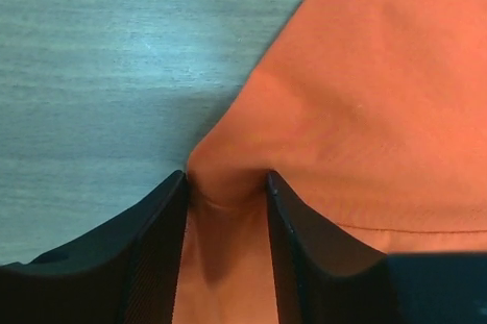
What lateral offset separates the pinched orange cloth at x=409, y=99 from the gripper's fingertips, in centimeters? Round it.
Close to 7 centimeters to the right.

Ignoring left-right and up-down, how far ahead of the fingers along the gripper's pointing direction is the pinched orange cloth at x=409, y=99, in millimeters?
Looks like 19 millimeters.

